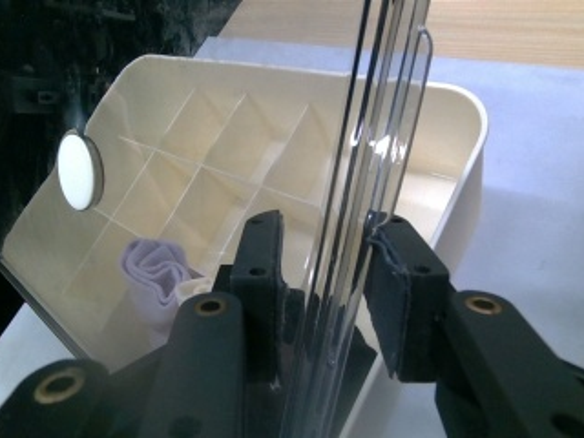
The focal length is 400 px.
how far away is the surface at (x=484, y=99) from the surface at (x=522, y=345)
around 9.4 in
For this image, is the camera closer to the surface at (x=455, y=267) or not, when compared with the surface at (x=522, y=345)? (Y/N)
N
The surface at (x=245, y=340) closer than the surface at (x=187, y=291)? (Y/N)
Y
